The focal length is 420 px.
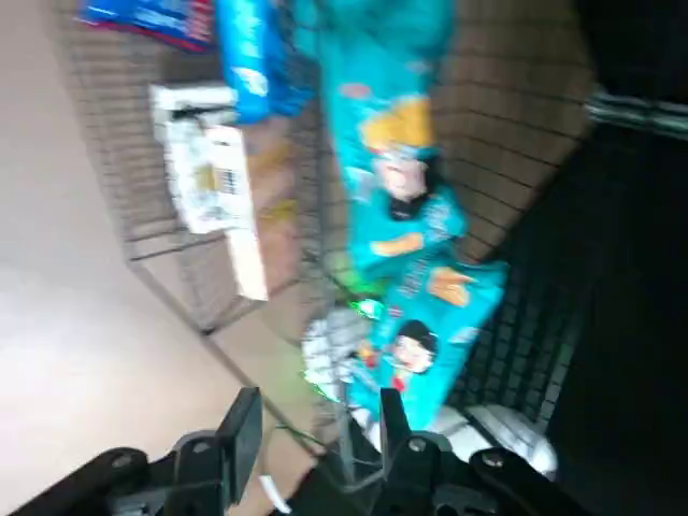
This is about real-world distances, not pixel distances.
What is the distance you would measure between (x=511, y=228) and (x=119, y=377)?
74.5 cm

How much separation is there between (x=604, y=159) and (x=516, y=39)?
0.303m

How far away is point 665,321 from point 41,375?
876 mm

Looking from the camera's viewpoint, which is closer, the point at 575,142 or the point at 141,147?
the point at 141,147

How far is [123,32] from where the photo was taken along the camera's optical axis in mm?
404

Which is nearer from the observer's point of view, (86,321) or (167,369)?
(86,321)

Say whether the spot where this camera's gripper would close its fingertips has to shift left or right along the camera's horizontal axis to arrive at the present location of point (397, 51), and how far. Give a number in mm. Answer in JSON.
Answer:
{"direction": "right", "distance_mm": 31}

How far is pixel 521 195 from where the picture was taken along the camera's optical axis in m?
0.821

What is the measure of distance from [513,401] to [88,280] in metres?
0.681

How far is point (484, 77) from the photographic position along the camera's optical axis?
2.120 ft

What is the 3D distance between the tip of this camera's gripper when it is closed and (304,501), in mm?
847

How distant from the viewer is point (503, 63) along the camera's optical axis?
65.1 centimetres

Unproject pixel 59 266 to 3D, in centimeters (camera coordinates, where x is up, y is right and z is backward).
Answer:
(-0.7, -32.8, -47.4)

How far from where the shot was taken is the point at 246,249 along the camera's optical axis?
0.358 meters

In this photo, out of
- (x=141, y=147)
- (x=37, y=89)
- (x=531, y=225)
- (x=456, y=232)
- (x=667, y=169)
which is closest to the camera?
(x=456, y=232)

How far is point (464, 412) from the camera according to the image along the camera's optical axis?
48.5 cm

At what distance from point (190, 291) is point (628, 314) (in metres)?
0.670

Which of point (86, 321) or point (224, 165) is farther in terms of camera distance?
point (86, 321)

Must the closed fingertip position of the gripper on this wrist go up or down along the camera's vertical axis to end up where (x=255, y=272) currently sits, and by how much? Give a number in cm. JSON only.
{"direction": "up", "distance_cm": 4.3}

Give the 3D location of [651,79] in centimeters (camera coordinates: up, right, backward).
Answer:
(30.2, 51.2, -69.1)

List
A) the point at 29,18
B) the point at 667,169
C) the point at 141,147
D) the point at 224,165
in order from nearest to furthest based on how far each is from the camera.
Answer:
1. the point at 224,165
2. the point at 29,18
3. the point at 141,147
4. the point at 667,169

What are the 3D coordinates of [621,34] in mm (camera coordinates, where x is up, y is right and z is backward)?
(358, 440, -658)

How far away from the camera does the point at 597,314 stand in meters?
0.686

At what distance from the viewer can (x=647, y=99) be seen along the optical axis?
0.729m

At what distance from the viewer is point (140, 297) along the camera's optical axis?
1.763 ft

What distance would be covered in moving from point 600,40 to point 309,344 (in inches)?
27.96

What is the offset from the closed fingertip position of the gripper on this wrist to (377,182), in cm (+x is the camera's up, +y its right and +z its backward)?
(8.9, 2.3, -2.9)
